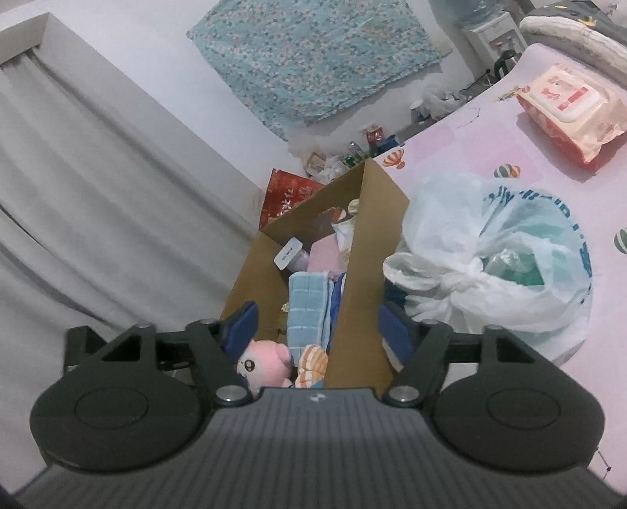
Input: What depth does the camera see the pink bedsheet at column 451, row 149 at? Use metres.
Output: 0.52 m
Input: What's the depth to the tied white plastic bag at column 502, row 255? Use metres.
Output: 0.19 m
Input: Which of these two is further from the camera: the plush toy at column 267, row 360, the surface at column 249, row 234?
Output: the surface at column 249, row 234
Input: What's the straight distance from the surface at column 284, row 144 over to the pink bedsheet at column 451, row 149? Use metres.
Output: 1.76 m
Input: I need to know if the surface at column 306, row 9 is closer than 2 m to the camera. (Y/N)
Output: Y
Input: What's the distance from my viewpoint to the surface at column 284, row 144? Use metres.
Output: 2.10 m
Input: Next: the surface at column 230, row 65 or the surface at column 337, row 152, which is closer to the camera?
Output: the surface at column 230, row 65
